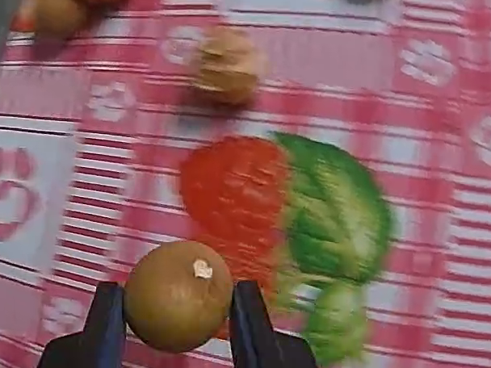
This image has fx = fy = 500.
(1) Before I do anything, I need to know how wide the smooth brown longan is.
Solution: about 2.5 cm
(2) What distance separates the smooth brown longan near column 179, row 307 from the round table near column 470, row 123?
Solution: about 13.1 cm
